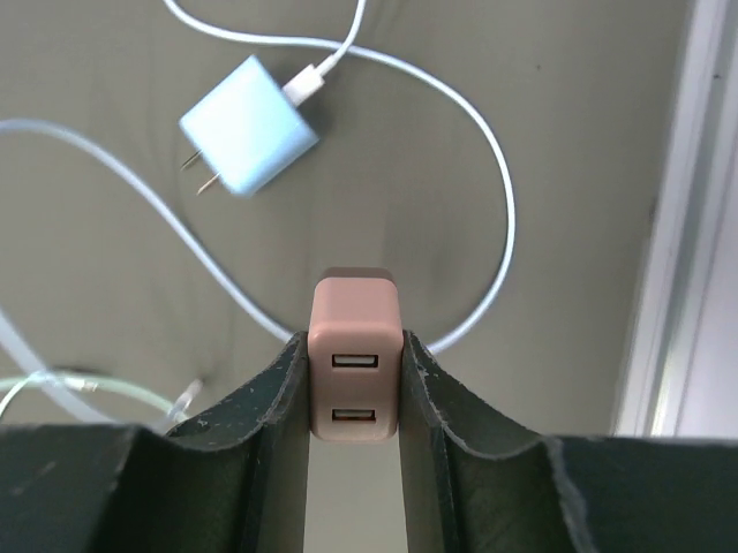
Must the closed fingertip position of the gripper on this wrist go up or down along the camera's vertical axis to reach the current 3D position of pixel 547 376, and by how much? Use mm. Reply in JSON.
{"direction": "down", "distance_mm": 27}

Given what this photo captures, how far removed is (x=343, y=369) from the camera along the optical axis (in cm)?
12.3

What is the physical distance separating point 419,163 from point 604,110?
8.6cm

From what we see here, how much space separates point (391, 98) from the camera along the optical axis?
20.6cm

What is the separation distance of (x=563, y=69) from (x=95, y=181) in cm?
22.8

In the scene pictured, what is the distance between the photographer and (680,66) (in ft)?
0.64

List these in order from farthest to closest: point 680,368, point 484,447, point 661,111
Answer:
point 680,368 → point 661,111 → point 484,447

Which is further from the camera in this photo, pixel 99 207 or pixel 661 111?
pixel 99 207

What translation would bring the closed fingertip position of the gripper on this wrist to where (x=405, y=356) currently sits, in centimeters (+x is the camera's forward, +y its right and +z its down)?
(-3.1, 1.3, 0.0)

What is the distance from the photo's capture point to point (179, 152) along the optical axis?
0.711 feet

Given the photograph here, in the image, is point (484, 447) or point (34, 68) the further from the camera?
point (34, 68)

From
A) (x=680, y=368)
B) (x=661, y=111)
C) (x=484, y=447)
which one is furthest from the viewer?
(x=680, y=368)

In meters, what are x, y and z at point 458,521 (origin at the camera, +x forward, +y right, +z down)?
(0.060, 0.012, 0.032)

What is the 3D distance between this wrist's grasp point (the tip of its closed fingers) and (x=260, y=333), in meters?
0.09

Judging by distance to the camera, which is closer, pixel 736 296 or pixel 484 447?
pixel 484 447

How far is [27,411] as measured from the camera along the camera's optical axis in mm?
244

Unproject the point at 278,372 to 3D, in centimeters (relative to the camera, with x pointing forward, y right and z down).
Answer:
(10.4, -2.1, 2.1)

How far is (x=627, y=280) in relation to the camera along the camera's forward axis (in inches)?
8.27

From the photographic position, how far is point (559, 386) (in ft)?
0.72

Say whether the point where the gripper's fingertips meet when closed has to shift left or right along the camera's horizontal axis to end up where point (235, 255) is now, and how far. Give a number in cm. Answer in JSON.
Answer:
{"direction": "left", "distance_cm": 6.2}

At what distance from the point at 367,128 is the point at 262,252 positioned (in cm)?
7.7

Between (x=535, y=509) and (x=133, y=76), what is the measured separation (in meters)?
0.25

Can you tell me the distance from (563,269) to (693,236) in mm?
62

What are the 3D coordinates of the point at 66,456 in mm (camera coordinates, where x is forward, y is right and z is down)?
(33, -22, 13)

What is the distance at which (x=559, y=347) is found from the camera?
0.22 m

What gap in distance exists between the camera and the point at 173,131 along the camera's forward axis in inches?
8.49

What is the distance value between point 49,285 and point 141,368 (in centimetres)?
6.4
